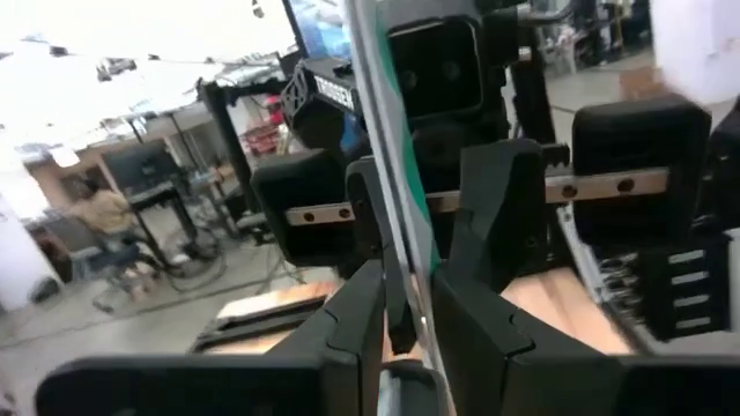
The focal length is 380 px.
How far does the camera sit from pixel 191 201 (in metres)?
4.337

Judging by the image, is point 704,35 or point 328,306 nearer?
point 328,306

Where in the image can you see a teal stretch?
(393, 173)

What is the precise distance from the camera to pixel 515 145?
0.445 ft

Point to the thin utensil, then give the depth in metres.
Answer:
(405, 272), 0.107 metres

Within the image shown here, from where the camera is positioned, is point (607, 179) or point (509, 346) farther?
point (607, 179)

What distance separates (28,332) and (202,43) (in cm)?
366.7

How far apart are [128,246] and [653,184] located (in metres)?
4.767

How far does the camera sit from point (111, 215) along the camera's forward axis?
3921mm

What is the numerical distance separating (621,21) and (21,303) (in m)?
7.781

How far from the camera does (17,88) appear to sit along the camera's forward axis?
399.3 cm

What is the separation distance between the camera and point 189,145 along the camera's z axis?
446.0 centimetres

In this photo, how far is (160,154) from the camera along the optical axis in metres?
4.040

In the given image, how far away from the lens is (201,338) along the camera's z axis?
2.545ft

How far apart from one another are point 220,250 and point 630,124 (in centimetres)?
463.3

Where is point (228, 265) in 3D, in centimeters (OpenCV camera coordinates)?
(-152.2, 56.3, 391.8)

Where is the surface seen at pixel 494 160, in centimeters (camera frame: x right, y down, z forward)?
(4.4, -1.9, 13.7)

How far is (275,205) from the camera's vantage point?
7.40 inches
